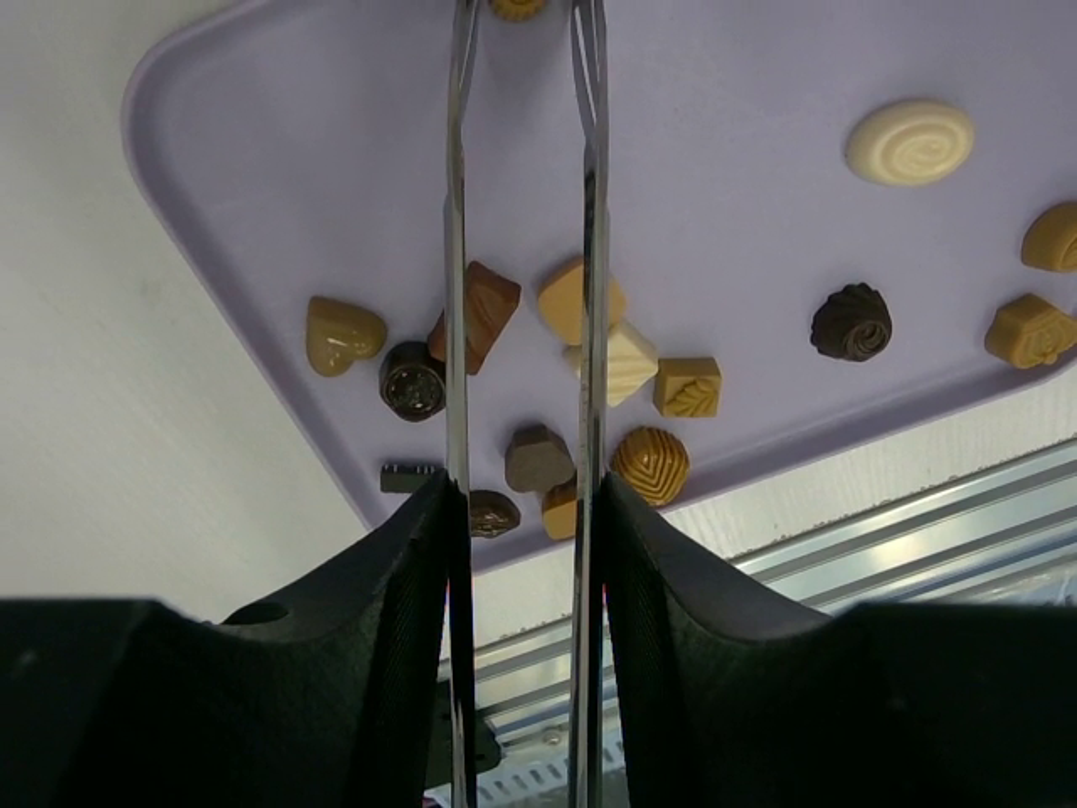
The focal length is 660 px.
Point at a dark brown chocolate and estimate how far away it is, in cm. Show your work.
Pixel: (850, 327)
Opposite edges: (851, 285), (851, 361)
Apparent span = 361 - 285 = 76 px
Actual span ≈ 2.8 cm
Distance from the camera = focal length × actual span / apparent span = 660 × 2.8 / 76 = 24.3 cm
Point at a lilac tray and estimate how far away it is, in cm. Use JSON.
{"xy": [286, 118], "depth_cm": 20.4}
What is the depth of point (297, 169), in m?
0.212
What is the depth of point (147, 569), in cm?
29.4
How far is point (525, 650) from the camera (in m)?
0.337
